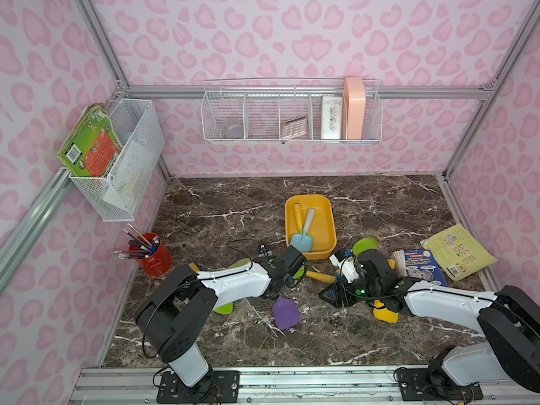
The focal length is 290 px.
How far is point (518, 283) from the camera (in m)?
0.91
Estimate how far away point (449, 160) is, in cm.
122.5
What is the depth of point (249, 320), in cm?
86.2
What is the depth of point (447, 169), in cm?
124.6
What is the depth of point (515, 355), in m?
0.43
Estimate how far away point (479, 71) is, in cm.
94.9
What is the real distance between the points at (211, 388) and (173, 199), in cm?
69.1
